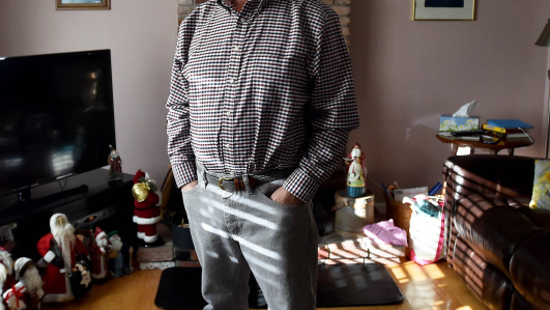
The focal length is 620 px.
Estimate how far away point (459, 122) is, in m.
3.617
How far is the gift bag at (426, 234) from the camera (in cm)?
328.9
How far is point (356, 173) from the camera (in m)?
3.510
